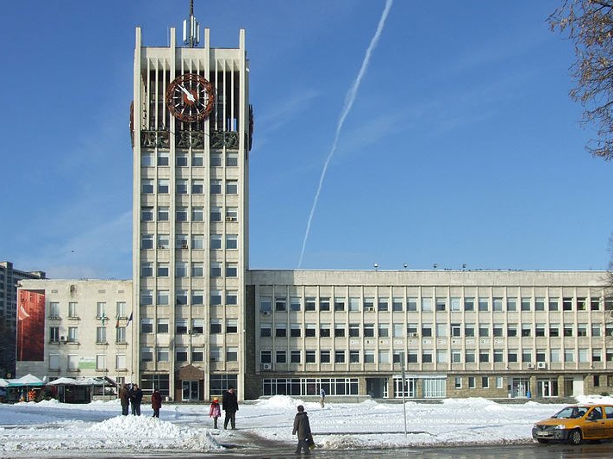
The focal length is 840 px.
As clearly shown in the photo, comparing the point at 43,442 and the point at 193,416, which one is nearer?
the point at 43,442

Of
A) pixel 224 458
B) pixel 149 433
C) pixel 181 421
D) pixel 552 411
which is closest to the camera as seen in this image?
pixel 224 458

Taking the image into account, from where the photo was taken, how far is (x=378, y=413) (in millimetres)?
50436

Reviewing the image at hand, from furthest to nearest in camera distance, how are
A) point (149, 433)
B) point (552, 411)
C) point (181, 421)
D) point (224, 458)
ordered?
point (552, 411) > point (181, 421) > point (149, 433) > point (224, 458)

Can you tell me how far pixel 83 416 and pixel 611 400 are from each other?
4776 centimetres

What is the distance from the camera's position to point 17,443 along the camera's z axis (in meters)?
29.8

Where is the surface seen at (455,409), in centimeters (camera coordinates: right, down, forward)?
(995, 1202, 5572)

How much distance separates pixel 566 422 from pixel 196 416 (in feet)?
84.1

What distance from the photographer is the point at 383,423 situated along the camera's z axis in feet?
137

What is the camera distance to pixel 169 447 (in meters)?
30.1

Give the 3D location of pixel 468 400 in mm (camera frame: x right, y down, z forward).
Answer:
(14292, 15052, 73656)

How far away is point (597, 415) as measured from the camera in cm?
3273

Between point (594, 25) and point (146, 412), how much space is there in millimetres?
46571

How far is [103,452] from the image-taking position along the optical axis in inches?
1125

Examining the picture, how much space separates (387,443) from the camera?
3111cm

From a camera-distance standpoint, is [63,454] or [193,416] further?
[193,416]

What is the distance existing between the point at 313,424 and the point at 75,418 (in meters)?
13.8

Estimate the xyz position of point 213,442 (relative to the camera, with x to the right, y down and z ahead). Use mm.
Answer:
(-3395, 7768, 30621)

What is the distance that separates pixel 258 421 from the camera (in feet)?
151

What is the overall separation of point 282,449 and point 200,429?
8060mm

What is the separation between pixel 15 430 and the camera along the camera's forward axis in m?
36.4

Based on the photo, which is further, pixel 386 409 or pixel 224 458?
pixel 386 409

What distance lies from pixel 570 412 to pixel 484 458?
8839 millimetres
